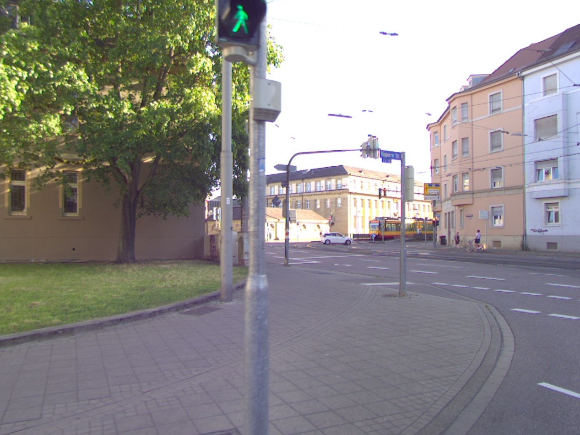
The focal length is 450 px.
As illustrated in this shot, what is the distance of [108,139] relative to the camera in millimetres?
13824

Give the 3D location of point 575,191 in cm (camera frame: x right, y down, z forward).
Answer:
(2202, -190, 3672)

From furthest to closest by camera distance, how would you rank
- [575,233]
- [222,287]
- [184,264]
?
[575,233] > [184,264] > [222,287]

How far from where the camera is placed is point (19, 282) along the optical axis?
11.2 m

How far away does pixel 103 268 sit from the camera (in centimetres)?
1577

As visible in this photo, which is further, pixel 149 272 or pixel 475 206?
pixel 475 206

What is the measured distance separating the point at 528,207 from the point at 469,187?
21.4ft

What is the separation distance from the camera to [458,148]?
46.6 meters

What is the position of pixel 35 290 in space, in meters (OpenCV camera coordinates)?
(-5.93, 1.64, 10.19)

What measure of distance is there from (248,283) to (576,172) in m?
33.8

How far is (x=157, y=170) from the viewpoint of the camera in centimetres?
1879

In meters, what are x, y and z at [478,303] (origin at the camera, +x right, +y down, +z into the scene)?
(4.02, 1.77, 10.00)

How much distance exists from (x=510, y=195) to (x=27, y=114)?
39341mm

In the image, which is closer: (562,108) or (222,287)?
(222,287)

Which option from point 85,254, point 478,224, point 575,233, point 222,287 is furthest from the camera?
point 478,224

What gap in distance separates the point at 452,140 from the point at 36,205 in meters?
40.2

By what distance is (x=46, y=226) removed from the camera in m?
20.8

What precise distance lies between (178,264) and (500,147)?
35.2m

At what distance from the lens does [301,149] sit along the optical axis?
22706 mm

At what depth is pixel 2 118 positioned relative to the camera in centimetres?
1334

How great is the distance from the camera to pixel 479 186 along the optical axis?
147 feet

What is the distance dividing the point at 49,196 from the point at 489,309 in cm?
1951

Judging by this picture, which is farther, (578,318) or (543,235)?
(543,235)
